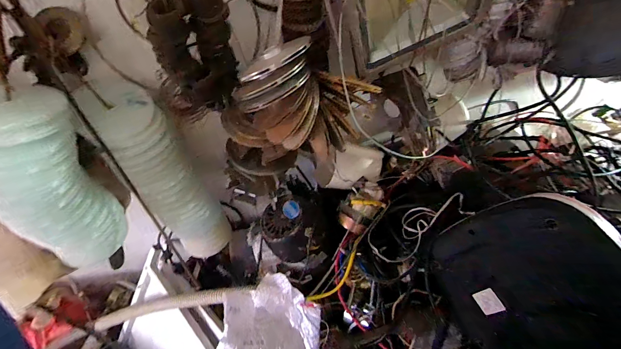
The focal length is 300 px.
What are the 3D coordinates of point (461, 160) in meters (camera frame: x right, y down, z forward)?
(0.322, -0.030, 0.647)

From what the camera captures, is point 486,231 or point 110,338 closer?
point 486,231

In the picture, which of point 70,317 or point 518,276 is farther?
point 70,317

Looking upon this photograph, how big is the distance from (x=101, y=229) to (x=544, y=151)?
0.839 m

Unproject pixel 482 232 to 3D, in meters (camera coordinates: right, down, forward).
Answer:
(0.298, 0.101, 0.528)

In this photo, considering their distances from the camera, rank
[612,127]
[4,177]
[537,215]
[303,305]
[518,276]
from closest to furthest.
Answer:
[4,177], [537,215], [518,276], [303,305], [612,127]

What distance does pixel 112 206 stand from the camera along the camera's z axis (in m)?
0.501

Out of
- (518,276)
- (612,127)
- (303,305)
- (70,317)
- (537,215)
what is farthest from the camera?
(70,317)

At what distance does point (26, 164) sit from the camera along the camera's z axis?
0.364 metres

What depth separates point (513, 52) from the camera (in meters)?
0.507

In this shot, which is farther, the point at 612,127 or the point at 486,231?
the point at 612,127

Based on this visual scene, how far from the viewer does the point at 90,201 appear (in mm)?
449

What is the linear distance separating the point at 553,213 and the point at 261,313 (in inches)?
20.99

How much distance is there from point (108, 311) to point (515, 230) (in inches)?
44.54

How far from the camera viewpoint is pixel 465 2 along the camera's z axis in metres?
0.444

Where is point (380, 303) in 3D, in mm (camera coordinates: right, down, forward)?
(139, 255, 601)

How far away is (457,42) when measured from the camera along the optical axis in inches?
22.05

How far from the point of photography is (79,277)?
0.856 meters

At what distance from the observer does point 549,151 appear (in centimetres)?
62.9

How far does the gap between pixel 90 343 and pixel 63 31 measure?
92.0 cm

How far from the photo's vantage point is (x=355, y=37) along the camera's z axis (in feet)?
1.487

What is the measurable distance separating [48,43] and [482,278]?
0.746 meters

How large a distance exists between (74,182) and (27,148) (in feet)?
0.246
